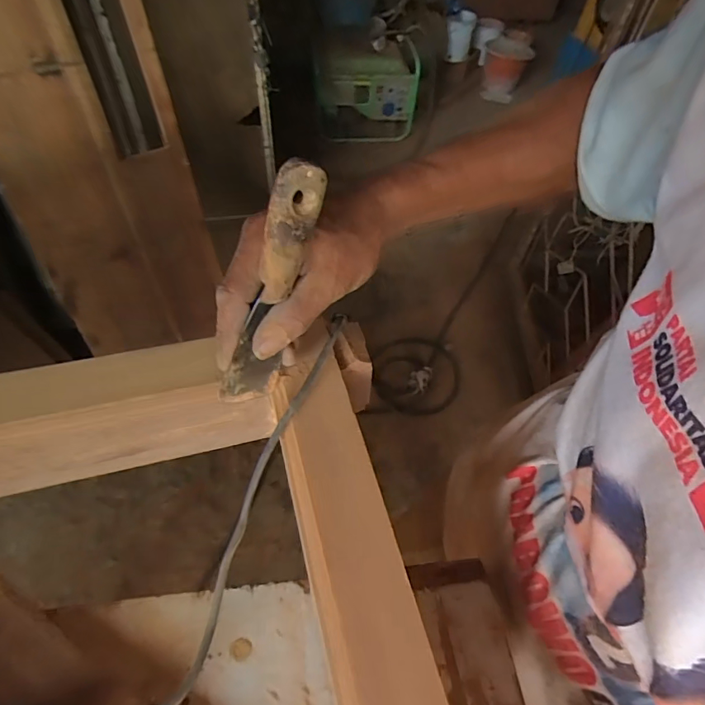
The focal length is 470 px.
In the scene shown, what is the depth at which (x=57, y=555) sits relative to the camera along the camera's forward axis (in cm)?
117.6

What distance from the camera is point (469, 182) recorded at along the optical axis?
1.099ft

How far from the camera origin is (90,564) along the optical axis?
3.773 feet

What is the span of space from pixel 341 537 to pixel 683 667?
17.6 centimetres

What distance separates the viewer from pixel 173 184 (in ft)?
4.11

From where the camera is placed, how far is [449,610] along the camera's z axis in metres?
0.37

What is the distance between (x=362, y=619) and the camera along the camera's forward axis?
0.831ft

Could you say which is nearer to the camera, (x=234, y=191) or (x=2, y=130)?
(x=2, y=130)

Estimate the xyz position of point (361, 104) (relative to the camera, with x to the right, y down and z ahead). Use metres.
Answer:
(0.038, -1.101, 2.066)

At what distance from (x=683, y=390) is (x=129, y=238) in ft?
4.14

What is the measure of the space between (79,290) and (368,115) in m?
1.53

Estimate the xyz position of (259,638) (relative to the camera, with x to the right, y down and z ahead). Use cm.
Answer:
(-6.9, 21.4, 34.8)

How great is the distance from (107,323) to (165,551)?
62.1cm

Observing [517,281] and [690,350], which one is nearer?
[690,350]

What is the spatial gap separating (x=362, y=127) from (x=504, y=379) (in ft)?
4.39

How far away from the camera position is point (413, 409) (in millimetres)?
1472

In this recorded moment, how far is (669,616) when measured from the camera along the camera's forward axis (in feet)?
0.67

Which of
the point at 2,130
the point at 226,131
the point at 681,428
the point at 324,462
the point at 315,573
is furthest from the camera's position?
the point at 226,131

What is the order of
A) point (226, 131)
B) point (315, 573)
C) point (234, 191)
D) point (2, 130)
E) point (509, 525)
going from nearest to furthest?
point (315, 573)
point (509, 525)
point (2, 130)
point (226, 131)
point (234, 191)

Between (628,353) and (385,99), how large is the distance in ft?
7.00

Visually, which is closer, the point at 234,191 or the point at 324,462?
the point at 324,462

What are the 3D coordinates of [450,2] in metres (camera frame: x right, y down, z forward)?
(0.491, -1.755, 2.337)

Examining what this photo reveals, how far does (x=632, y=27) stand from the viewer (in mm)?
1047
